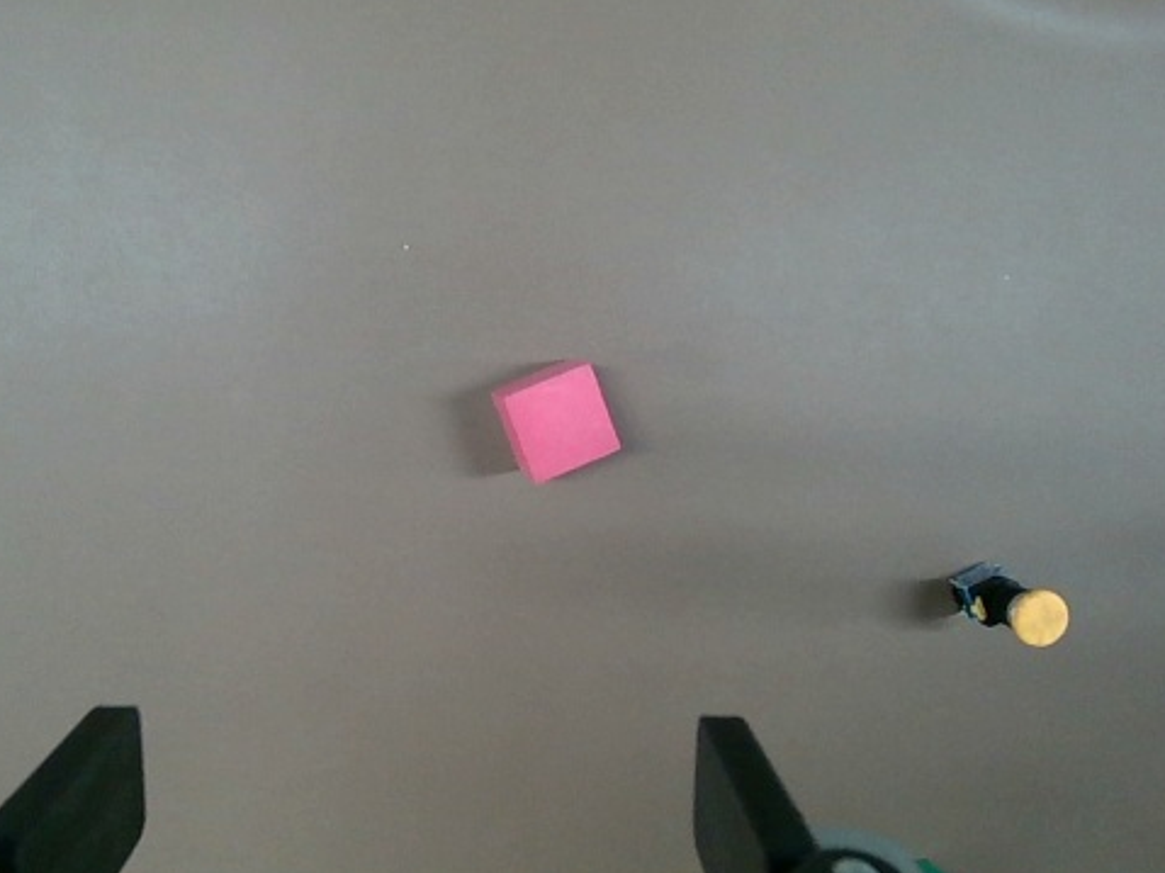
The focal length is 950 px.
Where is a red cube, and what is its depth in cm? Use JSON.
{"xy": [555, 414], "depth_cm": 59.0}
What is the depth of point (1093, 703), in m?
0.718
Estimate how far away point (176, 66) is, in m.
0.602
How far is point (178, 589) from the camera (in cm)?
63.3
